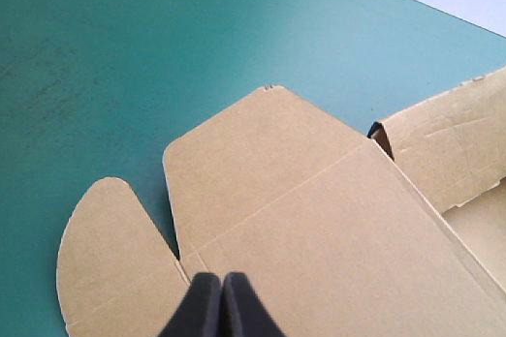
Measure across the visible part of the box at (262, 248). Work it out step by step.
True size: about 39.1 cm
Opposite edges: (60, 248), (490, 248)
Apparent size = 490 - 60 = 430 px
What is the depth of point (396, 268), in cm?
34.6
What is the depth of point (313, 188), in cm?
38.3
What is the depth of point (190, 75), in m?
0.526
